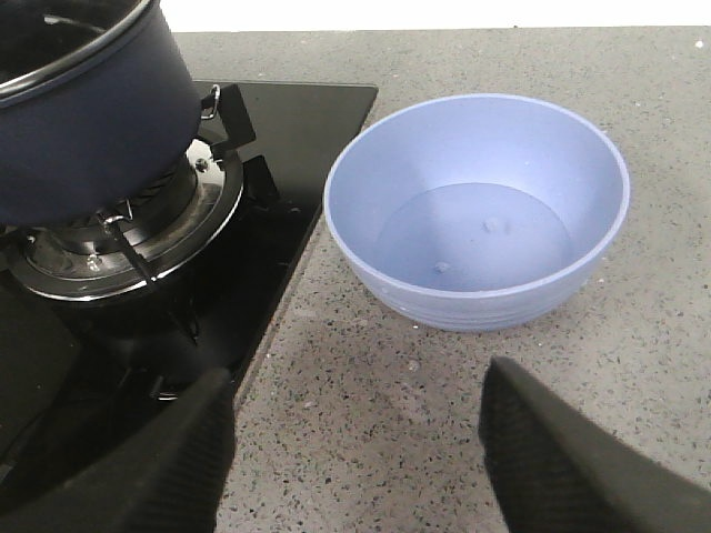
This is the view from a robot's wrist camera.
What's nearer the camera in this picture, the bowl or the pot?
The pot
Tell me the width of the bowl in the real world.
Around 0.143 m
